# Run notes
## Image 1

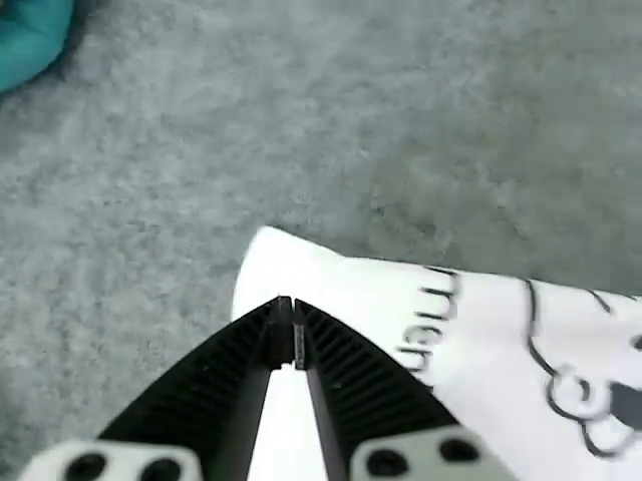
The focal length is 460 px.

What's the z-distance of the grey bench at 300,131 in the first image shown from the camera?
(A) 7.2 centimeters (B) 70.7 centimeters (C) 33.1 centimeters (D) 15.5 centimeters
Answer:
(D)
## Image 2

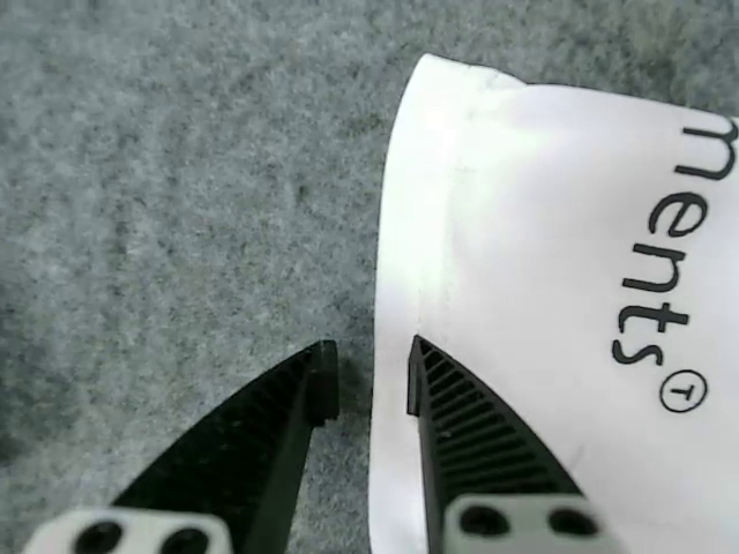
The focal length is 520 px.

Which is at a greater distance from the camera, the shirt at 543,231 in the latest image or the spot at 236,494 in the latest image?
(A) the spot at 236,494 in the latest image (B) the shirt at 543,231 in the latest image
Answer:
(B)
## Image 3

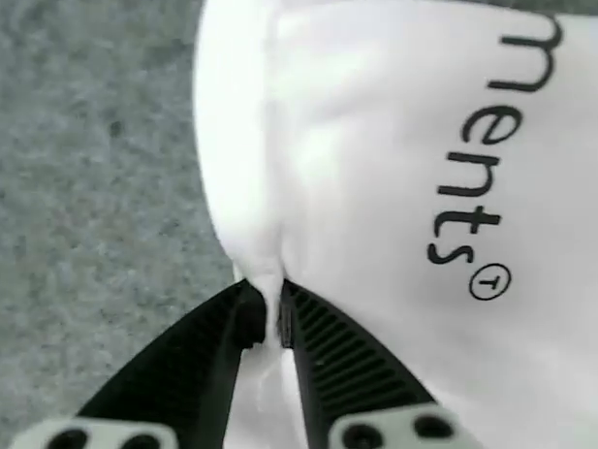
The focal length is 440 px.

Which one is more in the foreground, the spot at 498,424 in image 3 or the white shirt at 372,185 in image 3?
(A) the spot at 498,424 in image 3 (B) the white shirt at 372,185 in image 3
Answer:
(B)
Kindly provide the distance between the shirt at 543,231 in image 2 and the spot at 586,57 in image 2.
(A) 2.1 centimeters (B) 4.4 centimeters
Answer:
(B)
